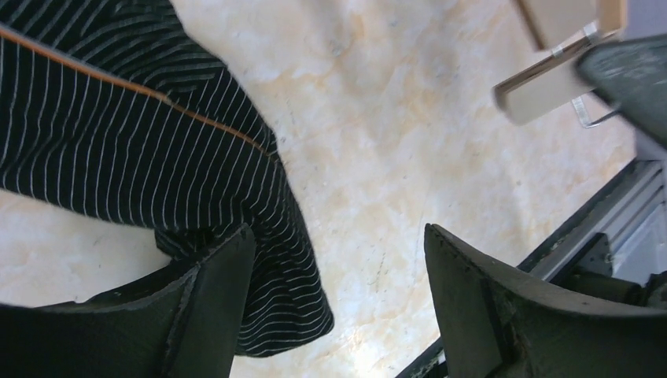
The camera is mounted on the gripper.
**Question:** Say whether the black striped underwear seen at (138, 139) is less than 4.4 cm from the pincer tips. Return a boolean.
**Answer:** False

